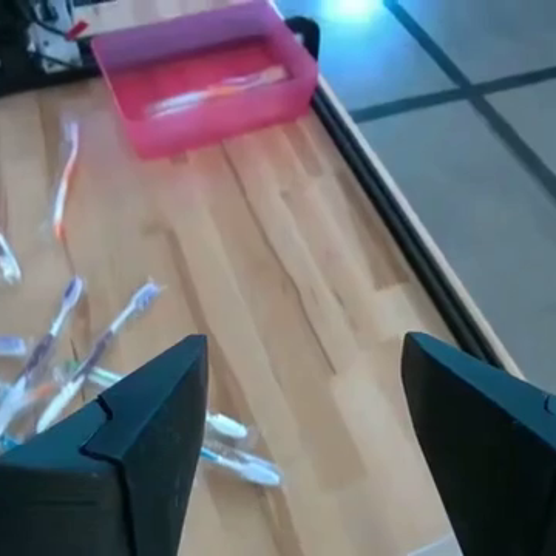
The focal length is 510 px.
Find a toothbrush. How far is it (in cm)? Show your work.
Location: (150, 291)
Opposite edges: (37, 425), (155, 284)
Apparent size = √((155 − 37)² + (425 − 284)²) = 184 px
Real size ≈ 17.0 cm
Distance from the camera = focal length × real size / apparent size = 510 × 17.0 / 184 = 47.1 cm
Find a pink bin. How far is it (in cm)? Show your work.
Location: (167, 59)
Opposite edges: (114, 101), (301, 46)
Apparent size = √((301 − 114)² + (101 − 46)²) = 195 px
Real size ≈ 26.2 cm
Distance from the camera = focal length × real size / apparent size = 510 × 26.2 / 195 = 68.5 cm
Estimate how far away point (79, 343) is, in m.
0.490
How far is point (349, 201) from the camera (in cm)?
59.9
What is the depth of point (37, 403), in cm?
45.0
